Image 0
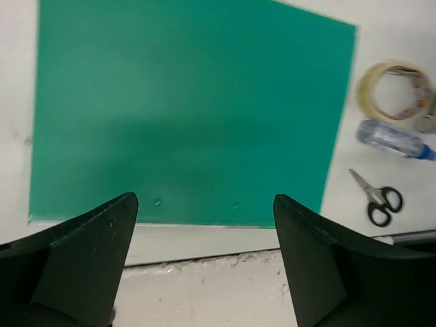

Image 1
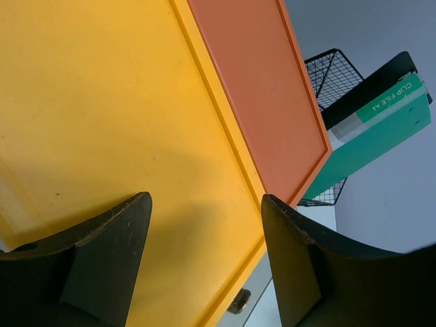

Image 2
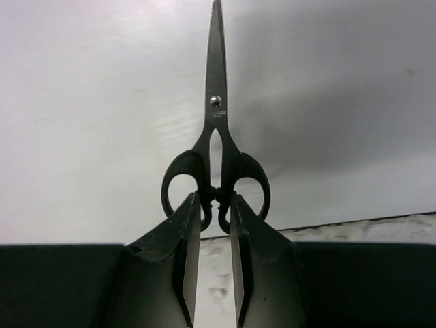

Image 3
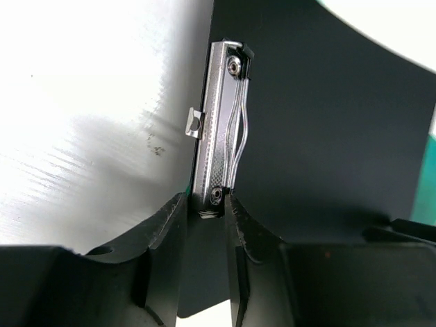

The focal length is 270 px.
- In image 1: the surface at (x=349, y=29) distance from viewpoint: 30.2 inches.
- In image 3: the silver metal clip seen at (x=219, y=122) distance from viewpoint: 5.8 inches.
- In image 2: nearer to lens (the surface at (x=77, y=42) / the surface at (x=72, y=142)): The surface at (x=77, y=42).
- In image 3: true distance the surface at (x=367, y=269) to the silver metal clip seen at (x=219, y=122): 4.7 inches.
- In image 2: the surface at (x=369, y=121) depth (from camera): 5.9 inches.
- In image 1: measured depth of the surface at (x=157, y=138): 6.1 inches.
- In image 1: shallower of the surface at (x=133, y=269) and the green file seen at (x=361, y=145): The surface at (x=133, y=269).
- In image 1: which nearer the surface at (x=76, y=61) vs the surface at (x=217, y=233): The surface at (x=76, y=61).
